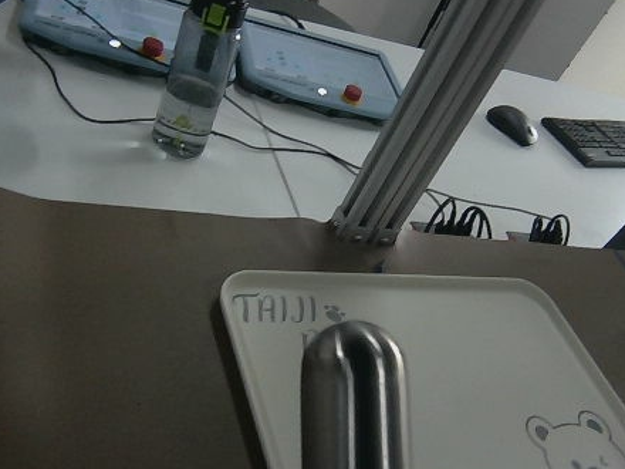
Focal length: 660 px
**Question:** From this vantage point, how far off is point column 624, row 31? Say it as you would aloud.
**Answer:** two hundred thirty-six centimetres

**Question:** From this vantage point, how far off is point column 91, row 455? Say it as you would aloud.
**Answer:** forty-one centimetres

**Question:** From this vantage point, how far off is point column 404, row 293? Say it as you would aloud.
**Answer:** sixty-four centimetres

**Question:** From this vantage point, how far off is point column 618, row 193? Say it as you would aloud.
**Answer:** one hundred twenty-six centimetres

